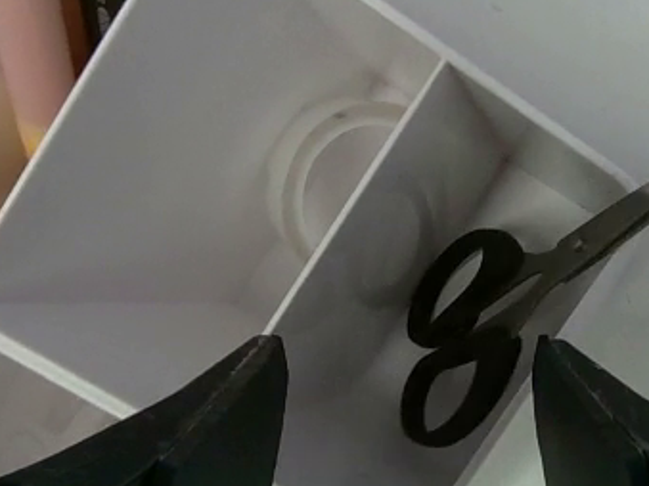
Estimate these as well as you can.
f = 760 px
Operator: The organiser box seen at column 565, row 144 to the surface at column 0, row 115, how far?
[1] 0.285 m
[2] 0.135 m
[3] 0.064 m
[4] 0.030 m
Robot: [2] 0.135 m
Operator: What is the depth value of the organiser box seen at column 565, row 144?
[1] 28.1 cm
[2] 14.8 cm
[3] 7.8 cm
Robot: [2] 14.8 cm
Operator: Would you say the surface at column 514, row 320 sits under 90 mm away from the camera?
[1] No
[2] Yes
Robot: [1] No
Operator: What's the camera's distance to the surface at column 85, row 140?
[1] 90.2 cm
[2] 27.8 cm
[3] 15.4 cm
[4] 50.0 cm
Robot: [3] 15.4 cm
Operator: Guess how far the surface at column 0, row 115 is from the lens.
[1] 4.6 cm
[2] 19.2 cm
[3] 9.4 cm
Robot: [2] 19.2 cm
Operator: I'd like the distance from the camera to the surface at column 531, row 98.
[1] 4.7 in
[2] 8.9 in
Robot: [2] 8.9 in
